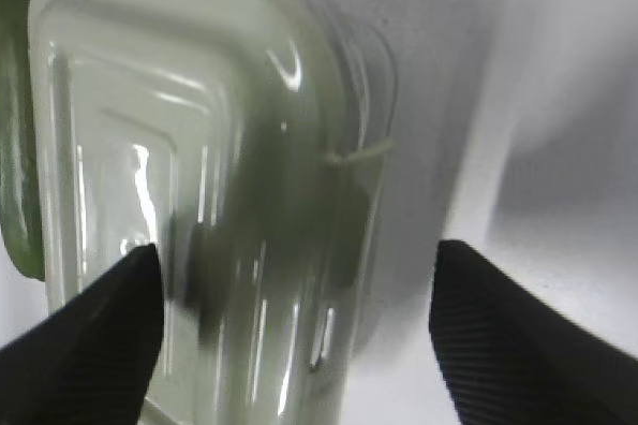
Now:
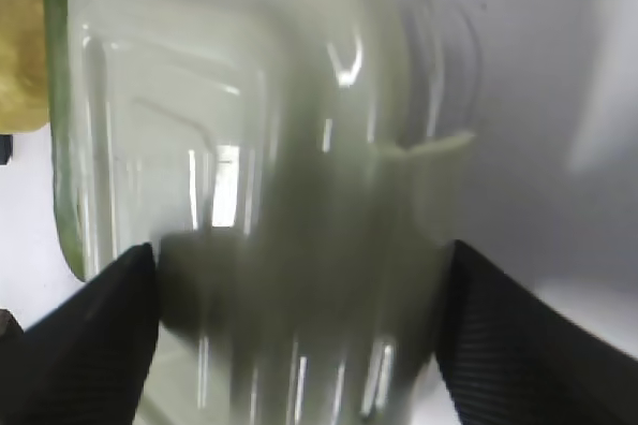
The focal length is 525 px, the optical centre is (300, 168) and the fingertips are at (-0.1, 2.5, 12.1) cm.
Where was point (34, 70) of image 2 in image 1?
out of view
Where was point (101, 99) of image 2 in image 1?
[65, 107]
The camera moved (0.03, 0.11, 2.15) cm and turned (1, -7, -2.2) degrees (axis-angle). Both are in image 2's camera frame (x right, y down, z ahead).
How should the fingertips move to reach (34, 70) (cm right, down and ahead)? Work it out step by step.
In image 1: out of view, so can't triangulate
Depth ≈ 23.9 cm
Right of the camera = (x − centre x) × depth ÷ focal length = (34 − 300) × 23.9 ÷ 525 = -12.1 cm
Down from the camera = (y − centre y) × depth ÷ focal length = (70 − 168) × 23.9 ÷ 525 = -4.5 cm
Offset = (right, down, depth) − fingertips = (-12.1, -4.5, 23.9) − (-0.1, 2.5, 12.1) = (-12.0, -7.0, 11.8) cm
Between the fingers? no
